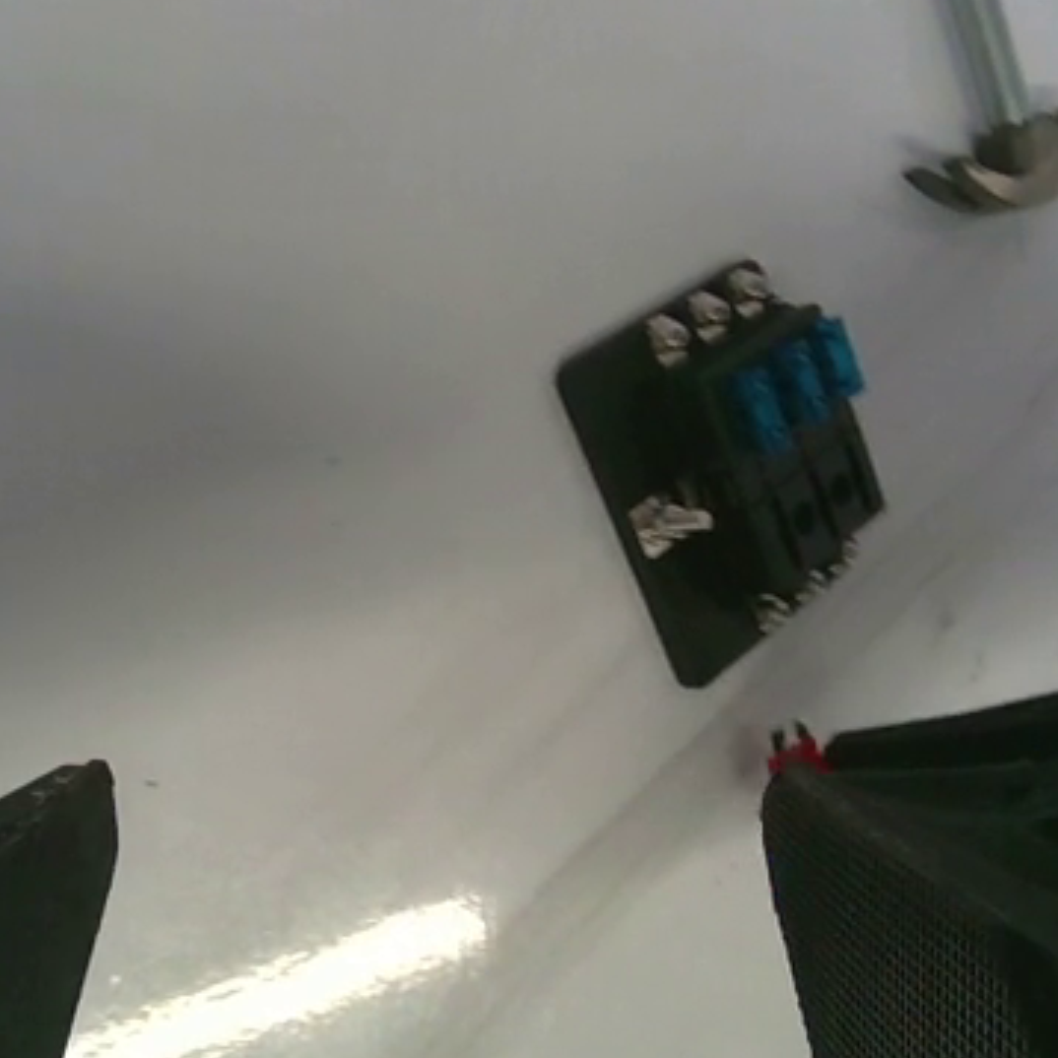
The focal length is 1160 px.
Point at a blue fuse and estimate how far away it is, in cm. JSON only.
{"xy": [755, 394], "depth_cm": 25.4}
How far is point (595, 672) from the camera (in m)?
0.268
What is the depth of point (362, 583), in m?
0.234
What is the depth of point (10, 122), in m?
0.194
